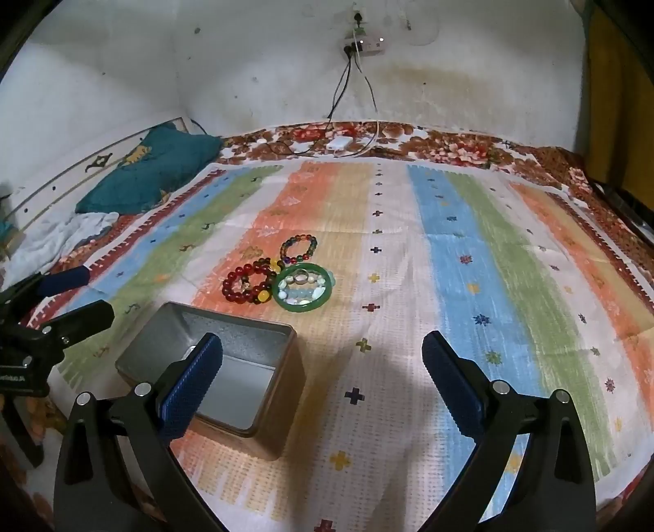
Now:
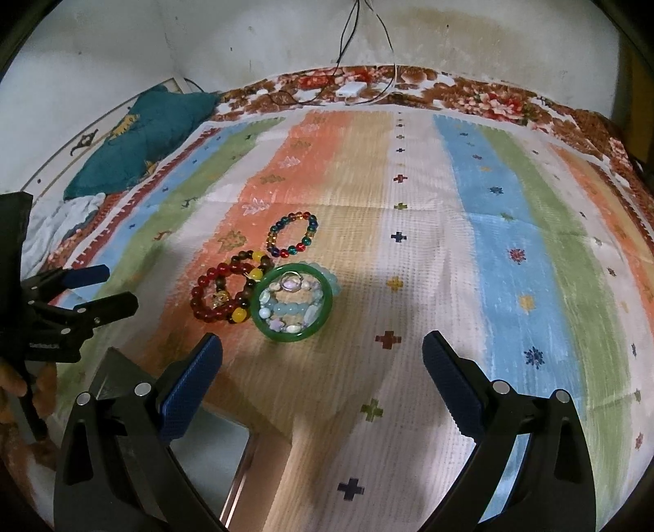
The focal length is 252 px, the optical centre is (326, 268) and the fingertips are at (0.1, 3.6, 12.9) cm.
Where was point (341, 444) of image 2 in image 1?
[343, 369]
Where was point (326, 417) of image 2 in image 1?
[331, 355]
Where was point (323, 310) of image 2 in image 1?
[325, 291]
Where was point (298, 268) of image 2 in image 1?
[306, 267]
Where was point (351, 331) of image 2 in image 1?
[345, 303]
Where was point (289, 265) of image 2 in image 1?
[299, 266]
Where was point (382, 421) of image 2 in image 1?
[371, 353]
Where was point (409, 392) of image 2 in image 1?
[388, 334]
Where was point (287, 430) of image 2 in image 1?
[302, 367]
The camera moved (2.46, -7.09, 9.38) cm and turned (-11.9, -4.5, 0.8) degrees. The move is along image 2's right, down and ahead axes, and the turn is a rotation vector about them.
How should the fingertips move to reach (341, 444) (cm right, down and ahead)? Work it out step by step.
In image 1: (343, 369)
Lens distortion: too large to triangulate
Depth by eye ≈ 14.0 cm
Right of the camera ≈ 1.1 cm
Down from the camera ≈ 12.0 cm
From the fingertips = (right, down, depth) - fingertips = (1.1, 12.0, 14.0) - (0.1, 3.6, 12.9) = (1.0, 8.4, 1.1) cm
Between the fingers? no
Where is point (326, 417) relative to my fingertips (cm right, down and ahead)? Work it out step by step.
In image 1: (331, 355)
Lens distortion: too large to triangulate
Depth by eye ≈ 15.6 cm
Right of the camera ≈ 0.0 cm
Down from the camera ≈ 10.5 cm
From the fingertips = (right, down, depth) - fingertips = (0.0, 10.5, 15.6) - (0.1, 3.6, 12.9) = (-0.1, 6.9, 2.7) cm
Between the fingers? no
